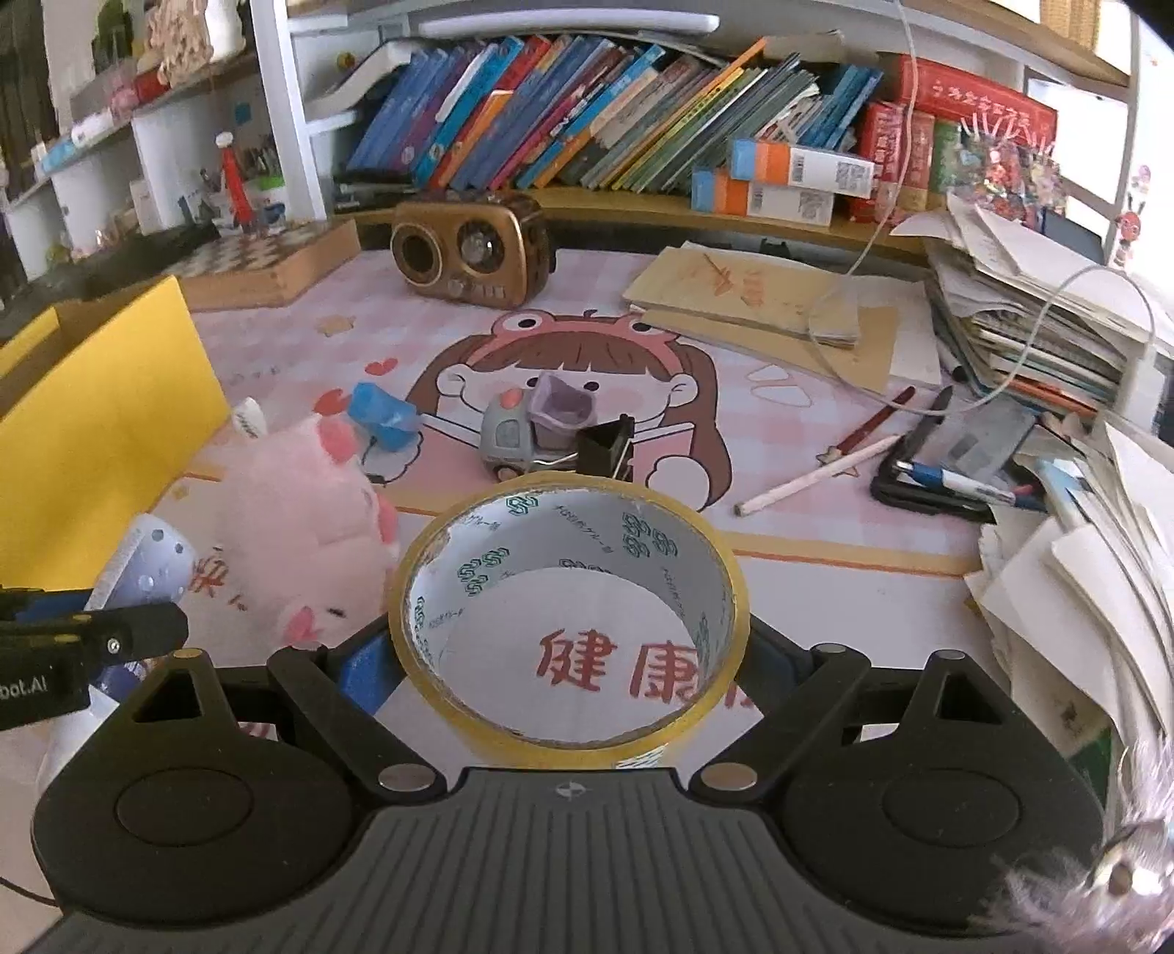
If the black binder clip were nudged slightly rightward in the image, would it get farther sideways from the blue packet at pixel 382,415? yes
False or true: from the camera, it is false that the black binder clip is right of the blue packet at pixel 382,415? false
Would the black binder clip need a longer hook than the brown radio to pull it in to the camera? no
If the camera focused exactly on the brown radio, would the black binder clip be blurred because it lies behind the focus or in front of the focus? in front of the focus
